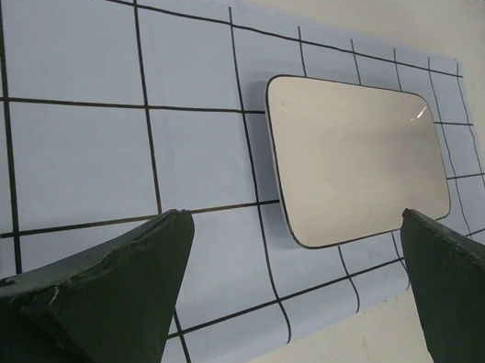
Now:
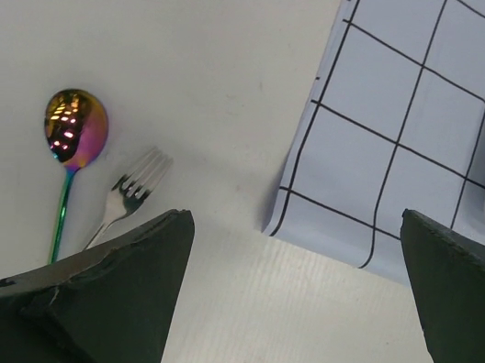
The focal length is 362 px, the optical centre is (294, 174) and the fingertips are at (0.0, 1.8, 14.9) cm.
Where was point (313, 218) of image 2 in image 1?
out of view
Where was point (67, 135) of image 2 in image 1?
out of view
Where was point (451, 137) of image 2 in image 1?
[221, 169]
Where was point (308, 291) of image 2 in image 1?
out of view
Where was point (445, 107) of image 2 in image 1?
[199, 141]
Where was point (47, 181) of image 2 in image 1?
out of view
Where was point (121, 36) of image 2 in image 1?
out of view
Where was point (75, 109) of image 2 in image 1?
out of view
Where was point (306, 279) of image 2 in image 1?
out of view
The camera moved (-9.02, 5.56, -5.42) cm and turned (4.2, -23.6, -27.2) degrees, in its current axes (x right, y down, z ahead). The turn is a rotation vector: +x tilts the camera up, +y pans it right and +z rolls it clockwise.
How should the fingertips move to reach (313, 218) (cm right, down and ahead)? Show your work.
Same point in image 1: out of view, so can't triangulate
Depth: about 28.4 cm
Right of the camera = (x - centre x) * depth / focal length = (313 - 294) * 28.4 / 362 = 1.5 cm
Down from the camera = (y - centre y) * depth / focal length = (218 - 174) * 28.4 / 362 = 3.5 cm
From the fingertips = (right, down, depth) - fingertips = (1.5, 3.5, 28.4) - (0.0, 1.8, 14.9) = (1.5, 1.7, 13.5) cm
Would closing now pinch that exact spot? no
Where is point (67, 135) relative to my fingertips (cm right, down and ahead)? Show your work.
Same point in image 1: out of view, so can't triangulate
Depth: about 23.3 cm
Right of the camera: about -14.8 cm
Down from the camera: about -2.5 cm
From the fingertips = (right, down, depth) - fingertips = (-14.8, -2.5, 23.3) - (0.0, 1.8, 14.9) = (-14.8, -4.3, 8.4) cm
Would closing now pinch that exact spot? no
